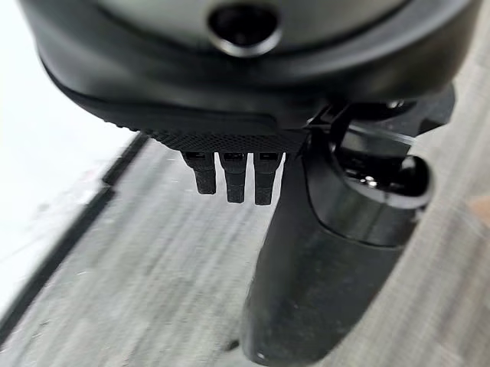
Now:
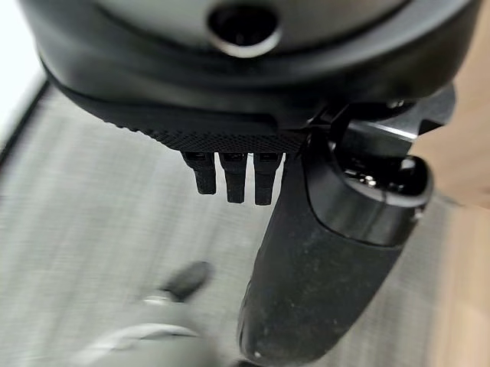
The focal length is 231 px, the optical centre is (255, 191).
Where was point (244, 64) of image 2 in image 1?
on the gripper
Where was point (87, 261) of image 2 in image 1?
[179, 273]
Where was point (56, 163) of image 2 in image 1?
[168, 166]
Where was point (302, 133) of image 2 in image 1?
on the gripper
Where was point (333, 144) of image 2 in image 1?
on the gripper
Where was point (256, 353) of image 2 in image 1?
on the gripper
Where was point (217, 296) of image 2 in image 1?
hidden
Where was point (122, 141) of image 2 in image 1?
hidden
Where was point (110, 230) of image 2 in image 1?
[206, 248]
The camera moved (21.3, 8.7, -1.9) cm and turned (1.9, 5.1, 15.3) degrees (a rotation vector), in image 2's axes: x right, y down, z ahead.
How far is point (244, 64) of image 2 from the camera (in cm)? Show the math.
In image 1: it moves with the camera, so can't triangulate
Depth ≈ 4.4 cm
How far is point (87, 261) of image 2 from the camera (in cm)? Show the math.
In image 1: (179, 273)
Lens distortion: small
With the camera's turn undone = (179, 273) rotated by (-1.9, -5.1, -15.3) degrees = (181, 305)
Shift in x = 181 - 87 = 94 px
Pixels from centre = 181 - 255 = -74 px
Depth = (focal length × move right - pixels from centre × move ahead) / shift = (231 × 21.3 - (-74) × (-1.9)) / 94 = (4920.3 - 140.6) / 94 = 4779.7 / 94 = 50.8 cm
